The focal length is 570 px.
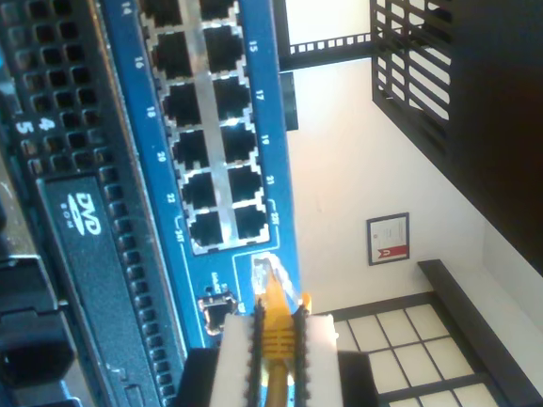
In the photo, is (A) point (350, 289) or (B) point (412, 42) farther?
(A) point (350, 289)

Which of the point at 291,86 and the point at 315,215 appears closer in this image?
the point at 291,86

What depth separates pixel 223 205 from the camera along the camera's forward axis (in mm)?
179

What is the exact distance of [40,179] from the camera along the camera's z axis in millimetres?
155

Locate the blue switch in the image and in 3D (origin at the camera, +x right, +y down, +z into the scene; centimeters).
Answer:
[259,92], at (-0.3, -3.2, 16.4)

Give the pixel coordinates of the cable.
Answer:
(276, 341)

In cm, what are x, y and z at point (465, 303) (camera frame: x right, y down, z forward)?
(124.5, 64.1, 367.6)

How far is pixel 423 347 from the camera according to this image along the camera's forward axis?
139.73 inches

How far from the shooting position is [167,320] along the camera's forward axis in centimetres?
18.4

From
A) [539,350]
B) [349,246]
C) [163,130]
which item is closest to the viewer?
[163,130]

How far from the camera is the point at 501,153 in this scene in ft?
1.150

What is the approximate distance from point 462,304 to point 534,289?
1.501ft

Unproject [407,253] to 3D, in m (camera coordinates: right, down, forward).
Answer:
(0.913, 0.336, 3.848)

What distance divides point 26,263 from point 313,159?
3.035 meters

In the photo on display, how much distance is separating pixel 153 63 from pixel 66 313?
0.264 ft

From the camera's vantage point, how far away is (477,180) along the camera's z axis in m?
0.392

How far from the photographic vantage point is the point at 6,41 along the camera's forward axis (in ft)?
0.444

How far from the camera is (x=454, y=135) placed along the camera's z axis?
41.8 centimetres

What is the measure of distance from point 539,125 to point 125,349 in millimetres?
238

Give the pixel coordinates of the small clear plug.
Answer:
[264, 273]
